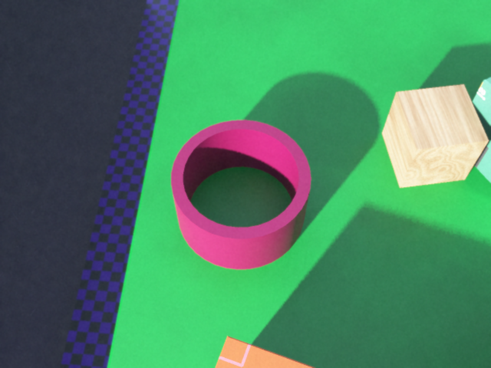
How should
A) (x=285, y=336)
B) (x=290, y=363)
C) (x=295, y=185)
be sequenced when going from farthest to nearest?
(x=295, y=185) → (x=285, y=336) → (x=290, y=363)

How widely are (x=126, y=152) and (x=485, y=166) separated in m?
1.221

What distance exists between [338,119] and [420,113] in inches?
3.02

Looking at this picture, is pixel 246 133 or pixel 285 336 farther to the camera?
pixel 246 133

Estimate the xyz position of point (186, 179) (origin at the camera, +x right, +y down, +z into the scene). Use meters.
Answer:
(-0.040, -0.003, 0.402)

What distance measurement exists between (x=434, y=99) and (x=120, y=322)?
0.265 meters

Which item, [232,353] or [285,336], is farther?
[285,336]

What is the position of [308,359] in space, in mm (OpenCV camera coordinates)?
(40, 111, 370)

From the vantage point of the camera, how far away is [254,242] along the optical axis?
367 mm

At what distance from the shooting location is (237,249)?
374 mm

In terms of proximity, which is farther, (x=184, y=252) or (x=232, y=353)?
(x=184, y=252)

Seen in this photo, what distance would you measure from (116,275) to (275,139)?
3.445 feet

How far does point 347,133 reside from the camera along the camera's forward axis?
0.462 m

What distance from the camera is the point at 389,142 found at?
0.447 meters

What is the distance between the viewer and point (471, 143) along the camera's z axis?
39.7cm

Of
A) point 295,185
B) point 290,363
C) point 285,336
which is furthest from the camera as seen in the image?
point 295,185

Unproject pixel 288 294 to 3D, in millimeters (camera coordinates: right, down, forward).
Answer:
(29, 74, 392)

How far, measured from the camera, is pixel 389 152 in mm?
450

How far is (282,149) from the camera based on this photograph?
40.2 cm

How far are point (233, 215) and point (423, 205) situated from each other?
5.48 inches

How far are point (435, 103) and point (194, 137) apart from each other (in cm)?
17.1

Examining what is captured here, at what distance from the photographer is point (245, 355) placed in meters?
0.299

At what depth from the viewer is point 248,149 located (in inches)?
16.72
